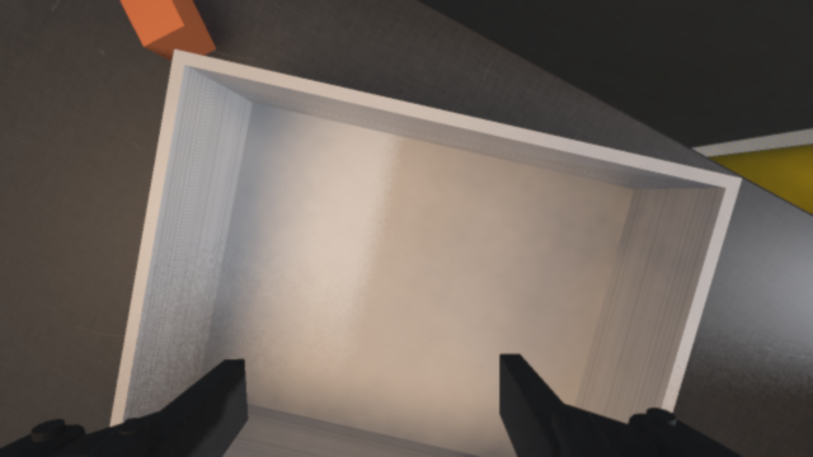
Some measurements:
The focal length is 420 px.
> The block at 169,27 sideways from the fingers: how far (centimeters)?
13.0 centimeters to the left
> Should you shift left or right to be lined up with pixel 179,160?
left
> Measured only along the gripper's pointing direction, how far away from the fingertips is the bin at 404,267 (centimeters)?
about 18.1 centimeters
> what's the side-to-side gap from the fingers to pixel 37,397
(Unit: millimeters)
264 millimeters to the left
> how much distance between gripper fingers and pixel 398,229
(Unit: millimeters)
about 183 millimeters
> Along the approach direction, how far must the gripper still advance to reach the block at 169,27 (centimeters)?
about 14.7 centimeters
